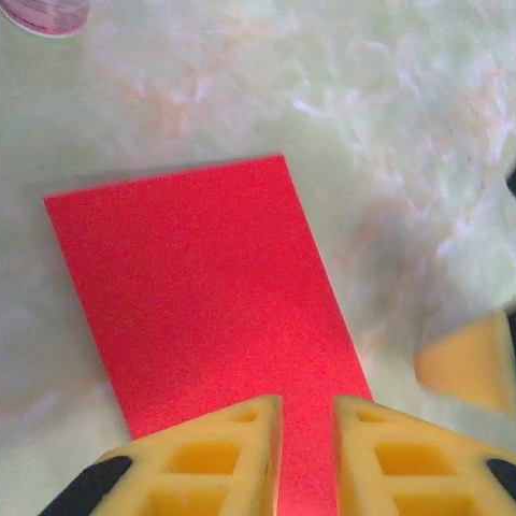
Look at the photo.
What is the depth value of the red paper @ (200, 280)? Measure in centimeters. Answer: Approximately 16.0 cm.
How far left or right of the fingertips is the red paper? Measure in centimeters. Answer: About 4.1 cm left.
